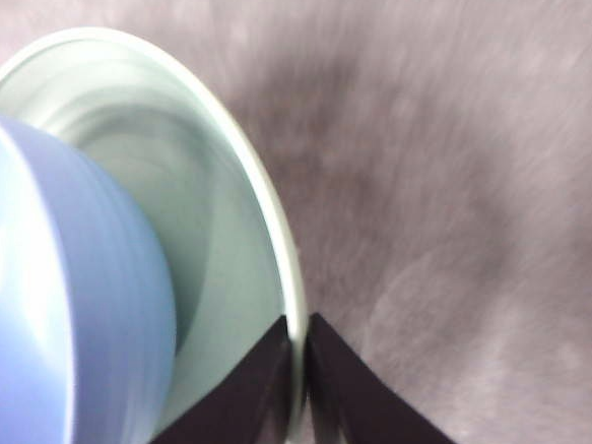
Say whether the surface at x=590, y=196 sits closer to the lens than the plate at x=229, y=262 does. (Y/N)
N

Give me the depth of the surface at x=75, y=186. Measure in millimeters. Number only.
110

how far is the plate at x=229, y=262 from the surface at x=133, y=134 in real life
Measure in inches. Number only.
2.4

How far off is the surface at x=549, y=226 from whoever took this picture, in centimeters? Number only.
18.0

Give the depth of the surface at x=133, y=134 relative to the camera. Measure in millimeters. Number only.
166

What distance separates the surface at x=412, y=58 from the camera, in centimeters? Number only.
22.6

